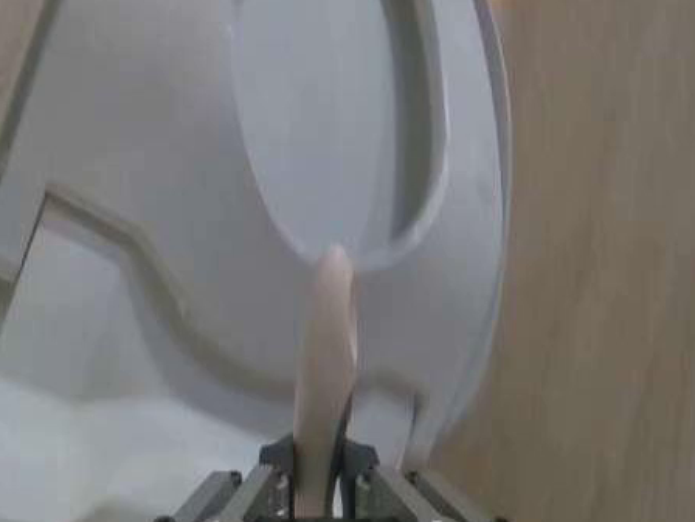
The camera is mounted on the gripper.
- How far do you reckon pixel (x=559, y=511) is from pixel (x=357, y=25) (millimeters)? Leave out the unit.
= 513
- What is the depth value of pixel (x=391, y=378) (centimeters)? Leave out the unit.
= 42.8
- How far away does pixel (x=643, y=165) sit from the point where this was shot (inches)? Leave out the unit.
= 28.9
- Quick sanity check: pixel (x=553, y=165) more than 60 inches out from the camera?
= no
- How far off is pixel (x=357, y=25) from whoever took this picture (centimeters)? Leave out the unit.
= 48.9
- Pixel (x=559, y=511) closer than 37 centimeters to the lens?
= no
